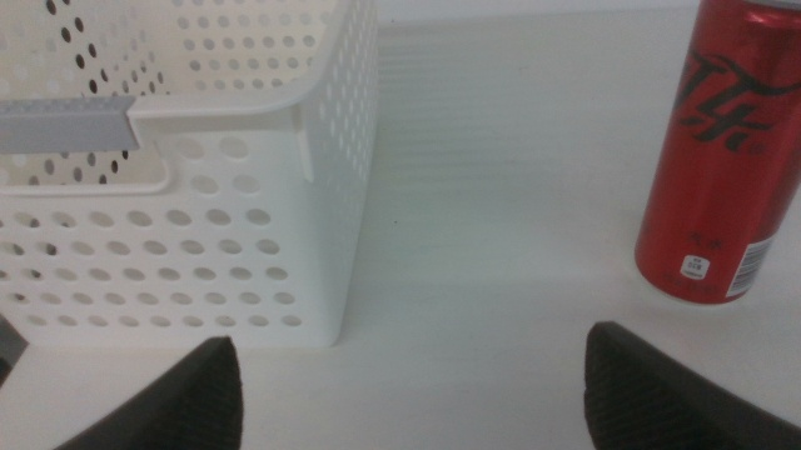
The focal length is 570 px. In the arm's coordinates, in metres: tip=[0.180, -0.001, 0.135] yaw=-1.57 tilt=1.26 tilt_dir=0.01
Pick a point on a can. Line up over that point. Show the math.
Can: pixel (724, 149)
Where the gripper would land: below the image
Offset right in the image ≈ 0.121 m
Offset up in the image ≈ 0.114 m
Image right, in the arm's axes = (cos(yaw), sin(yaw)) = (cos(-1.57), sin(-1.57)) = (0.001, -1.000)
Image up, in the arm's axes = (-sin(yaw), cos(yaw)) = (1.000, 0.001)
Move = offset right × image right + offset up × image up = 0.121 × (0.001, -1.000) + 0.114 × (1.000, 0.001) = (0.114, -0.121) m
Goal = tip + move = (0.180, -0.001) + (0.114, -0.121) = (0.294, -0.122) m
Length of the move = √(0.114² + (-0.121)²) = 0.166 m
Lined up to begin with (within 0.02 m)? 0.166 ≥ 0.02, so no
